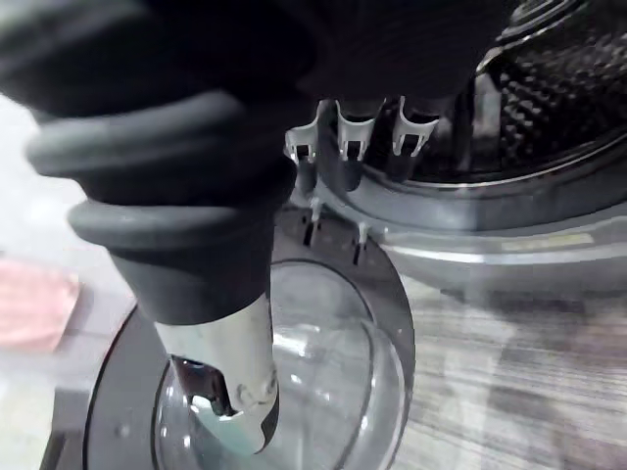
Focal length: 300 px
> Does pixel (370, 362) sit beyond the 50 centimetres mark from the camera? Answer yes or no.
no
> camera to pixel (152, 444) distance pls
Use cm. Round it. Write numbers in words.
twenty-three centimetres
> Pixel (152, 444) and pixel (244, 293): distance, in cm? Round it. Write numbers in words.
twenty-three centimetres
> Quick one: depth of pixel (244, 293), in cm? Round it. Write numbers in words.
eight centimetres
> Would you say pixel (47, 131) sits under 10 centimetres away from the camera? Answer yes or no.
yes
